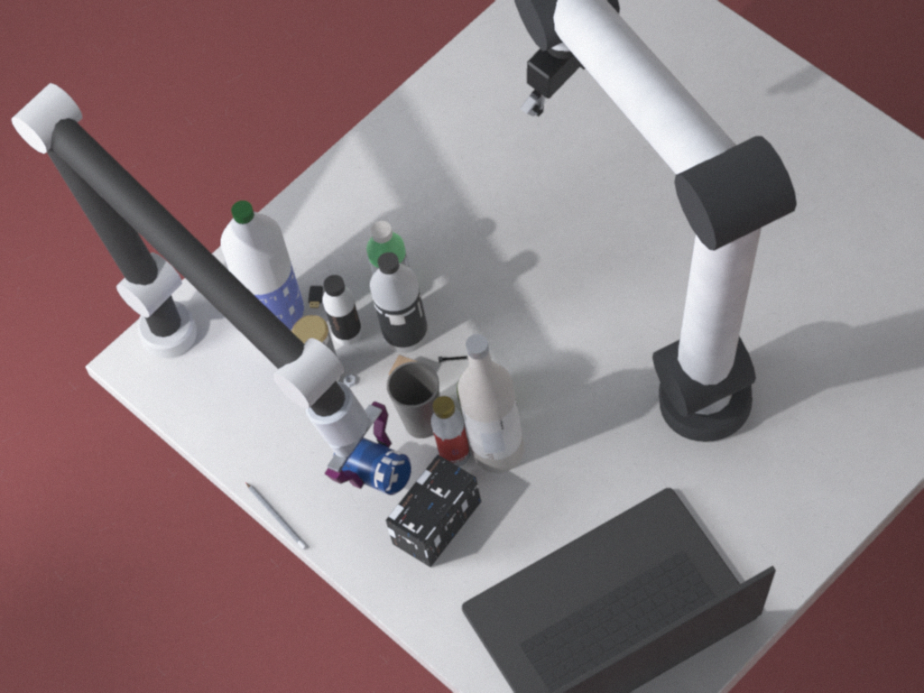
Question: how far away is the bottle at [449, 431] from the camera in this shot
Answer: Depth: 3.65 m.

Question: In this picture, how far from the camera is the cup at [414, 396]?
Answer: Close to 3.77 m.

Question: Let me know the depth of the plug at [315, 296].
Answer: Roughly 3.91 m from the viewpoint.

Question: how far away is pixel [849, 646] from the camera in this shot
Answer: 4.19 m from the camera.

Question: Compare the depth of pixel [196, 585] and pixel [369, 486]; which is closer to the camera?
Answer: Should be pixel [369, 486].

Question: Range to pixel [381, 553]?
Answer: The depth is 3.69 m.

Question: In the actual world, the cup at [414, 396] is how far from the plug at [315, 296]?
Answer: approx 0.25 m

